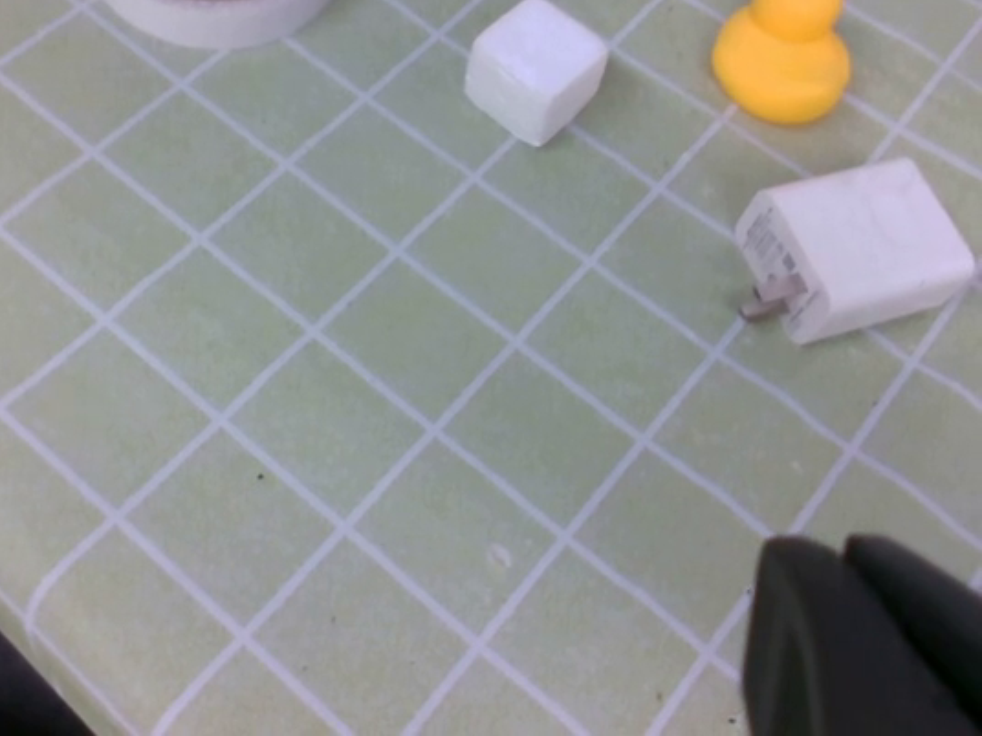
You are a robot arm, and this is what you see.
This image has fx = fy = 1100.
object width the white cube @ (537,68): 4 cm
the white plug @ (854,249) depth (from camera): 34 cm
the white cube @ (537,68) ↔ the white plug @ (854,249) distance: 12 cm
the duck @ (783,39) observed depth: 39 cm
